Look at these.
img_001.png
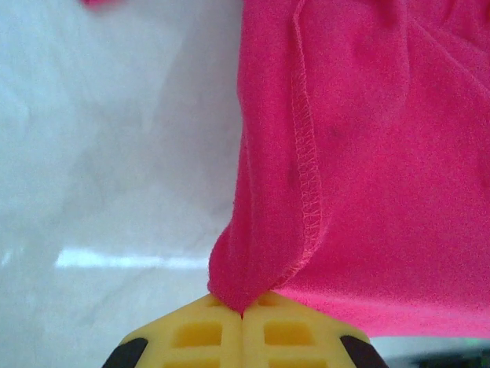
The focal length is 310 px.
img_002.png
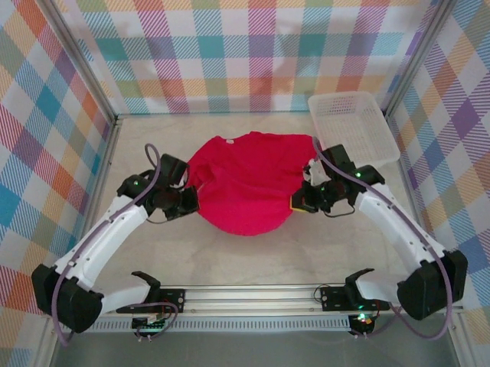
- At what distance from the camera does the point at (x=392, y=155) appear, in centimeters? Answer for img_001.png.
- Around 23.8 cm
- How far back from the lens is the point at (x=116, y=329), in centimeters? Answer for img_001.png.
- Around 24.5 cm
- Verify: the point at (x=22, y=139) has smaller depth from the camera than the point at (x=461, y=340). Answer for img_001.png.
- Yes
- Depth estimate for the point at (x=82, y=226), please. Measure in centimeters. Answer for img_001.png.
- Around 22.1 cm
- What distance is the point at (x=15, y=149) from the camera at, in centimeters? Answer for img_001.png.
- Around 19.7 cm
